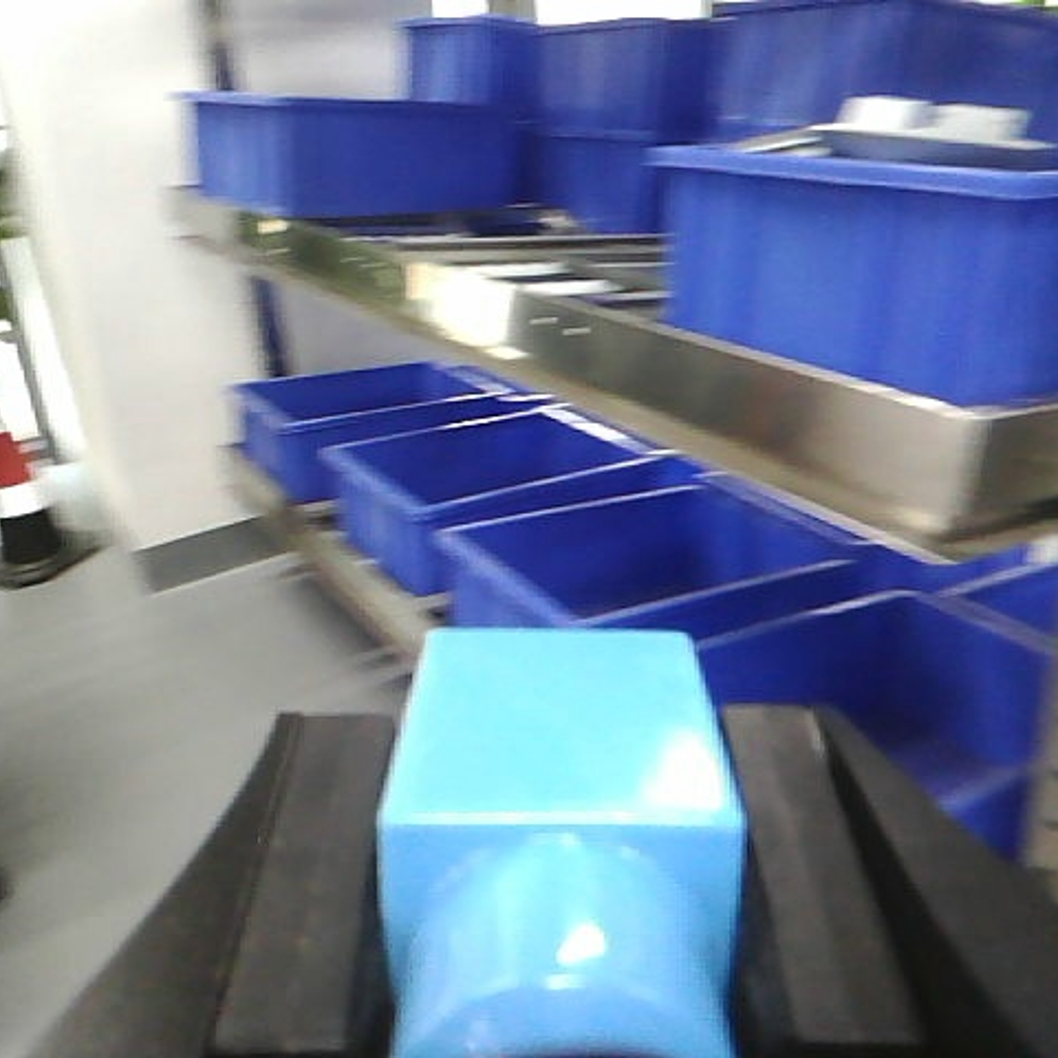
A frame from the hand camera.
**Question:** The blue bin at [283, 155] wider than 7 centimetres? (Y/N)
**Answer:** Y

**Question:** What 3D move in camera directions (left/right, up/down, forward/back) takes the blue bin at [283, 155] to the position of the blue block at [563, 825]? Round it.
**Answer:** 41 centimetres right, 54 centimetres down, 160 centimetres back

